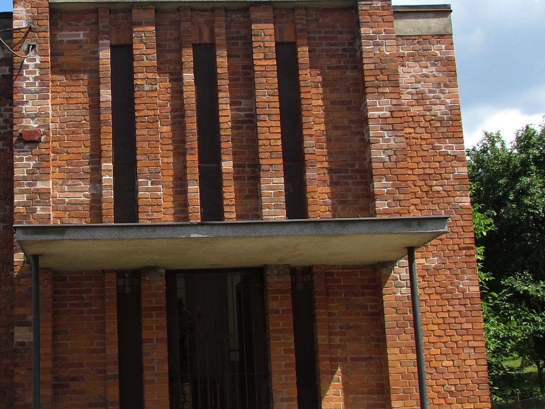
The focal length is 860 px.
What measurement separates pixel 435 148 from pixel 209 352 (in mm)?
4648

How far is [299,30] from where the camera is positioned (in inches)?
509

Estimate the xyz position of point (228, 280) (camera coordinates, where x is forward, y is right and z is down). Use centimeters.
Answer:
(1216, -62, 106)

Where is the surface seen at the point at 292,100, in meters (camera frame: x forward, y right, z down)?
(12.85, 0.27, -1.52)

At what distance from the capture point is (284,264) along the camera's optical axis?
11905 mm

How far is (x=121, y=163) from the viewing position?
40.0 feet

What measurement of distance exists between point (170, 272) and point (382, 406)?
3.37 metres

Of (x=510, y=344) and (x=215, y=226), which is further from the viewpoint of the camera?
(x=510, y=344)

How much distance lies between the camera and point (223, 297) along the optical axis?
39.7 ft

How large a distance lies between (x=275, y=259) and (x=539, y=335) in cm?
2020

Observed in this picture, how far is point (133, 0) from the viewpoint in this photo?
1245 cm

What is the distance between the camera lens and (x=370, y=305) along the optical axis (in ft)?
39.9

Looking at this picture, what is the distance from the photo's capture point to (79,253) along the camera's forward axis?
10510mm

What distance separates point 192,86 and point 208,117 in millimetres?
516

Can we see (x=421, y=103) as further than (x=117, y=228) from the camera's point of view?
Yes

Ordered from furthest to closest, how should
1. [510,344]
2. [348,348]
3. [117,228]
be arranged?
[510,344] → [348,348] → [117,228]

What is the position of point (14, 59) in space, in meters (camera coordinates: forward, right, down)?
(11.87, -3.64, -2.06)

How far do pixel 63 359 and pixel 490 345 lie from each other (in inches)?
614

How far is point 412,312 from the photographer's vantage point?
469 inches

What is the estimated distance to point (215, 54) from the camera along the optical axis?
12662mm

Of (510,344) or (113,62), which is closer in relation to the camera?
(113,62)

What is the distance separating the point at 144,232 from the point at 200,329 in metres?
2.43

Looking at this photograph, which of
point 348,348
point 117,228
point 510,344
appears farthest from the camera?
point 510,344
